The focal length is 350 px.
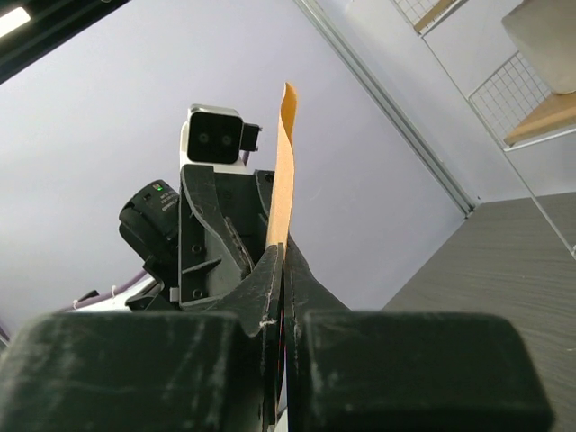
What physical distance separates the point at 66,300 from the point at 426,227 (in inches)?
34.53

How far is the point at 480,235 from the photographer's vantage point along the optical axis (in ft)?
2.57

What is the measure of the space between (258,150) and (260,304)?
0.79 meters

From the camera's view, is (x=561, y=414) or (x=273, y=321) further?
(x=561, y=414)

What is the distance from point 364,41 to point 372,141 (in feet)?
0.81

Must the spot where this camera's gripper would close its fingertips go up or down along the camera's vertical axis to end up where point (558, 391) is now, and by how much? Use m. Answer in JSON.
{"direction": "down", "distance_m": 0.181}

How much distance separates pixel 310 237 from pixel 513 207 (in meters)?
0.46

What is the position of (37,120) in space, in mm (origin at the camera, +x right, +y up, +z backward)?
(-539, 205, -745)

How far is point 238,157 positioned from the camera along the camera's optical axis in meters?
0.30

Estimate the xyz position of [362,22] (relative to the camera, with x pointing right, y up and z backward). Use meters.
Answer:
(0.173, 0.460, -0.830)

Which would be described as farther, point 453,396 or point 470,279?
point 470,279

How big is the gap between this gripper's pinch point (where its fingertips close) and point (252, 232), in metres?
0.10

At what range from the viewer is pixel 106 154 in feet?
2.53

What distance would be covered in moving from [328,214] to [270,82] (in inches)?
14.15

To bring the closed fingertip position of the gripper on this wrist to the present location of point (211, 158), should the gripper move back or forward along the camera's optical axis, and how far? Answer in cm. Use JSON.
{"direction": "forward", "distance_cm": 14.2}

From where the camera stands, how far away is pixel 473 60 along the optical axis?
67.1 cm

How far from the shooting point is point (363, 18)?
2.695 feet

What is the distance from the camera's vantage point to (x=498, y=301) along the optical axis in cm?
57.3

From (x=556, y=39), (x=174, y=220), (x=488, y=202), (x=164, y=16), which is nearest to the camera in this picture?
(x=174, y=220)

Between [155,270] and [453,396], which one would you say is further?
[155,270]

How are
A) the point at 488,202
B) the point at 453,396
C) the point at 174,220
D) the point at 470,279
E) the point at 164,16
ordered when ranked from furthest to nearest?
the point at 488,202
the point at 164,16
the point at 470,279
the point at 174,220
the point at 453,396

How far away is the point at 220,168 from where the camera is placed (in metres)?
0.29

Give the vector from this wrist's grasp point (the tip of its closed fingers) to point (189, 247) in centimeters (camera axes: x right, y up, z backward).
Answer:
(-6.5, -0.3, -8.8)

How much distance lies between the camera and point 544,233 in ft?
2.08

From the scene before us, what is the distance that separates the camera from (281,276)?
11.0cm

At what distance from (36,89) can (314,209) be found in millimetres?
671

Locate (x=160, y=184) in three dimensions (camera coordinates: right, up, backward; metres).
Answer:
(-0.123, 0.029, -0.335)
